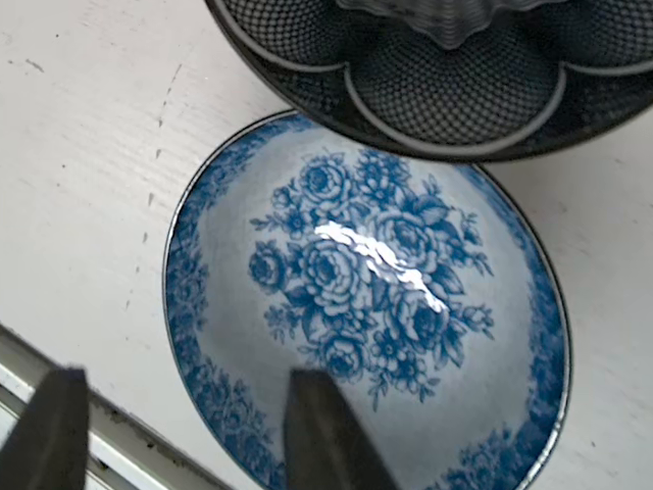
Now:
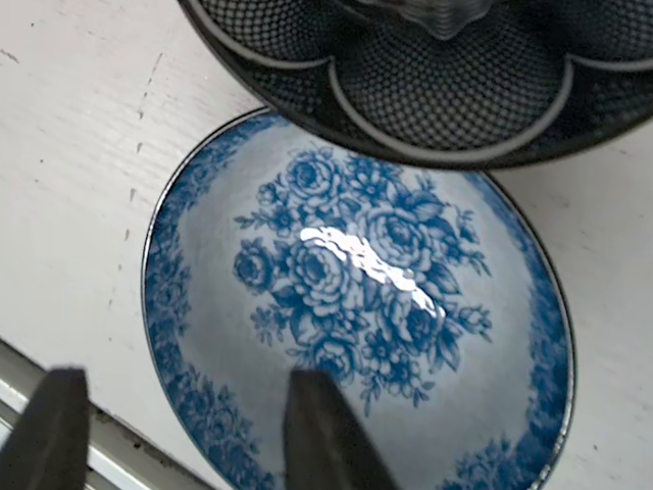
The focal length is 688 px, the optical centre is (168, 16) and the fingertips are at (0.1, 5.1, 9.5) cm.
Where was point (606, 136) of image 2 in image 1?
[595, 132]
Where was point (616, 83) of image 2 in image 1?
[605, 86]
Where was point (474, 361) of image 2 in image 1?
[477, 357]
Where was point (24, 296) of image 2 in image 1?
[44, 297]
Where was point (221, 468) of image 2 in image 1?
[237, 456]
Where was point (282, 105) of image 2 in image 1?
[302, 104]
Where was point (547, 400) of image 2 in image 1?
[545, 389]
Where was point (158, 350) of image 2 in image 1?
[178, 343]
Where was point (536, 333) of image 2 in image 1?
[535, 327]
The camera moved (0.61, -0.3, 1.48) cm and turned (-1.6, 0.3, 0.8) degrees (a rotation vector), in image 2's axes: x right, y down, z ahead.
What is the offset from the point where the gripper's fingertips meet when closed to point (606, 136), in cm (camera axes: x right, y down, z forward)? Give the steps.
In image 1: (595, 132)
Lens distortion: small
Corrected for the turn = (595, 132) rotated by (1.6, -0.3, -0.8) degrees = (590, 106)
Shift in y = 106 - 136 = -30 px
Pixels from centre = 106 - 16 = 90 px
Depth = (focal length · move down - pixels from centre · move ahead) / shift = (688 · (-0.3) - 90 · 1.48) / (-30) = (-206.4 - 133.2) / (-30) = -339.6 / (-30) = 11.3 cm
Right of the camera ≈ 7.2 cm
Down from the camera ≈ 1.8 cm
From the fingertips = (right, down, depth) - fingertips = (7.2, 1.8, 11.3) - (0.1, 5.1, 9.5) = (7.1, -3.3, 1.8) cm
Between the fingers? no
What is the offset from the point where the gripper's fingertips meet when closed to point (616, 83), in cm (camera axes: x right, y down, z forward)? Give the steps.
In image 1: (605, 86)
Lens distortion: small
Corrected for the turn = (605, 86) rotated by (1.6, -0.3, -0.8) degrees = (600, 60)
Shift in y = 60 - 83 = -23 px
Pixels from centre = 60 - 16 = 44 px
Depth = (focal length · move down - pixels from centre · move ahead) / shift = (688 · (-0.3) - 44 · 1.48) / (-23) = (-206.4 - 65.12) / (-23) = -271.52 / (-23) = 11.8 cm
Right of the camera = (x - centre x) · depth / focal length = (616 - 168) · 11.8 / 688 = 7.7 cm
Down from the camera = (y - centre y) · depth / focal length = (83 - 16) · 11.8 / 688 = 1.1 cm
From the fingertips = (right, down, depth) - fingertips = (7.7, 1.1, 11.8) - (0.1, 5.1, 9.5) = (7.6, -4.0, 2.3) cm
Between the fingers? no
